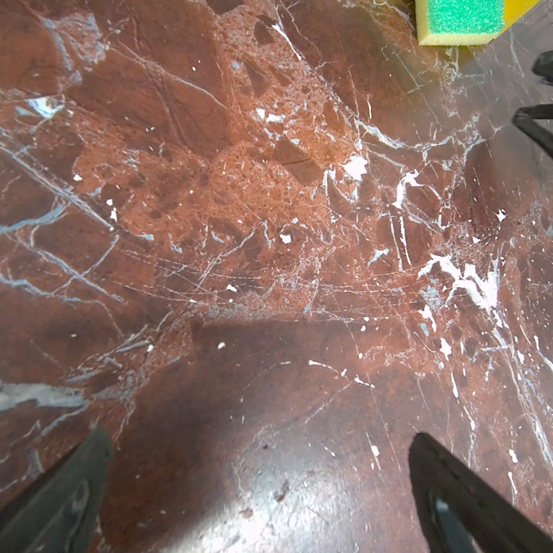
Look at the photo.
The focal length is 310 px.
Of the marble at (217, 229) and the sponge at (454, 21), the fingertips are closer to the marble.
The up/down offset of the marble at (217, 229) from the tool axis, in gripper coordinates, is 1.5 inches up.
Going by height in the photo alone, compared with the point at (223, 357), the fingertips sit lower.
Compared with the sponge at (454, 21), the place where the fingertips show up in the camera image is lower.
